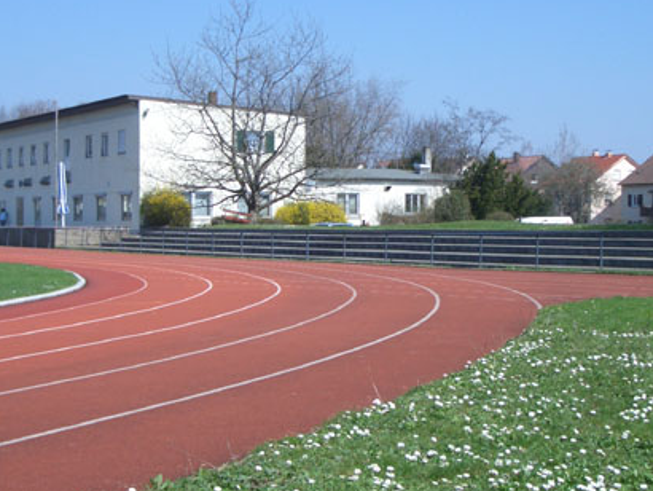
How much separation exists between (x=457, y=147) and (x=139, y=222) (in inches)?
1458

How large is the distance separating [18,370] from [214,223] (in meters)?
38.2

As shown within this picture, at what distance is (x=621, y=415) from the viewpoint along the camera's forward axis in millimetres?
8276

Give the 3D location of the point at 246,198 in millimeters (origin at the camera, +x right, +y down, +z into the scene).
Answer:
(-4526, -2640, 49177)

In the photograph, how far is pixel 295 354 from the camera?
41.8ft

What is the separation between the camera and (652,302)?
17413 mm

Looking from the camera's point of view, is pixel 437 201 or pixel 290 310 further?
pixel 437 201

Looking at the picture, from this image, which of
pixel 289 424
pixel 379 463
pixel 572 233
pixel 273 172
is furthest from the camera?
pixel 273 172

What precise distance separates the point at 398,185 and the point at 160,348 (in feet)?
152

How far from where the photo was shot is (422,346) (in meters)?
13.7

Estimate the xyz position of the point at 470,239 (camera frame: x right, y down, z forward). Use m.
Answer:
(5.47, -0.21, 33.79)

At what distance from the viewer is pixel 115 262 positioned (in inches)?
1401

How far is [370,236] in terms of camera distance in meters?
36.2

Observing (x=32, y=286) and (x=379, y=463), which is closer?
(x=379, y=463)

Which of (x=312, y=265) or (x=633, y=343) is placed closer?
(x=633, y=343)

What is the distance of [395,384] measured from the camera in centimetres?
1066

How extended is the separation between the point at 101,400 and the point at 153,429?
1.48 meters

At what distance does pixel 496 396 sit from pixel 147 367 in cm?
478

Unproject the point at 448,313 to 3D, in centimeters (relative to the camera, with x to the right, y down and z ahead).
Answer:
(247, 138, 1805)

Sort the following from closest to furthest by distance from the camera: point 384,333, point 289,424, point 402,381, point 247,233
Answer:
point 289,424 < point 402,381 < point 384,333 < point 247,233

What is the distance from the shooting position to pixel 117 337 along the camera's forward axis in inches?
567

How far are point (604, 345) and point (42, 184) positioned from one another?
51973 millimetres

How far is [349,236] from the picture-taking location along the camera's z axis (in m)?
37.2
